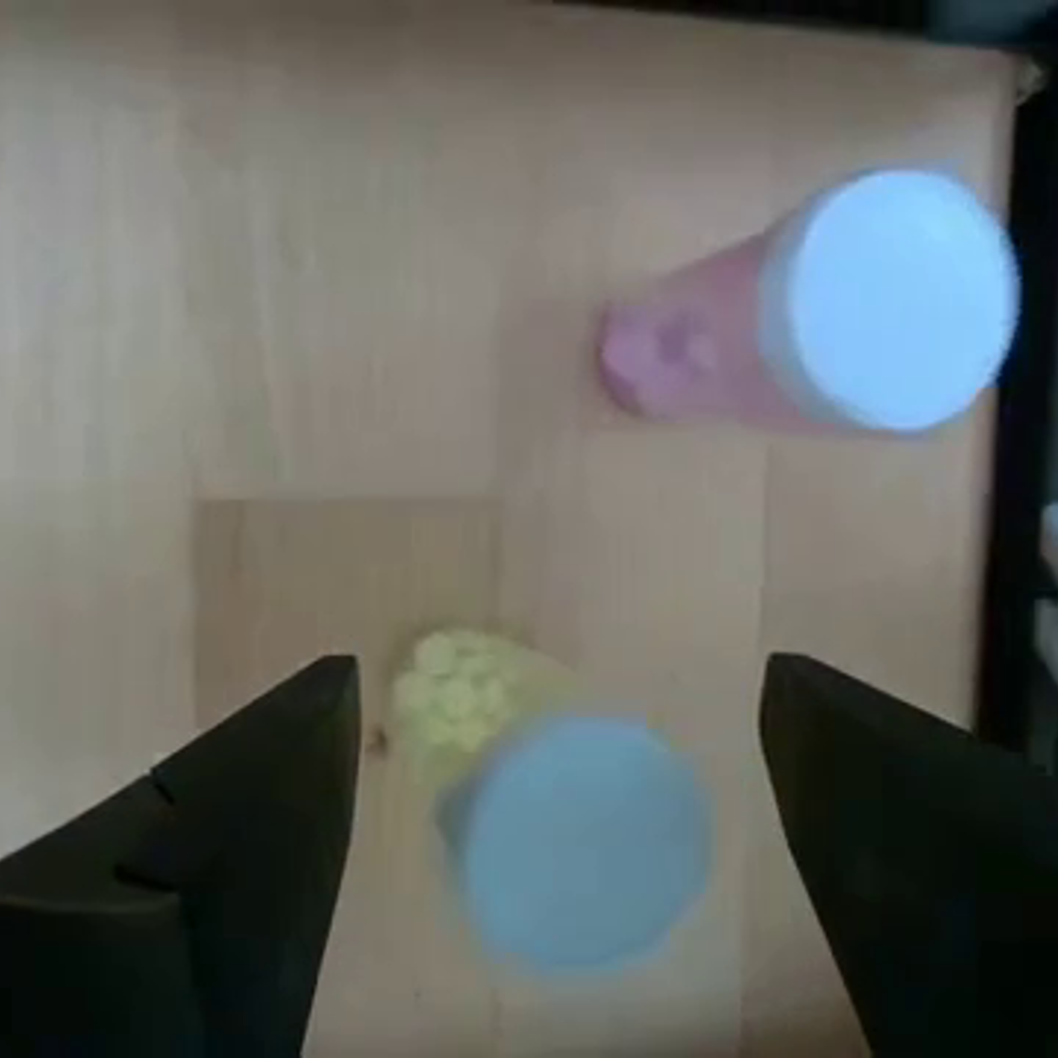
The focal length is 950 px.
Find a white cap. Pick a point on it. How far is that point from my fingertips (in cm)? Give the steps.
Where the fingertips would meet: at (555, 705), depth ≈ 11.0 cm
White cap: at (891, 277), depth ≈ 9.4 cm
Forward = object depth − fingertip depth = 9.4 − 11.0 = -1.6 cm
Right of the fingertips ≈ 3.2 cm
Down from the fingertips ≈ -4.5 cm
Distance = √(forward² + right² + down²) = √((-1.6)² + 3.2² + (-4.5)²) = 5.7 cm
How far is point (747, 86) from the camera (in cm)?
15.5
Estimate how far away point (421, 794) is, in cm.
15.7
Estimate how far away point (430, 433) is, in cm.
15.0
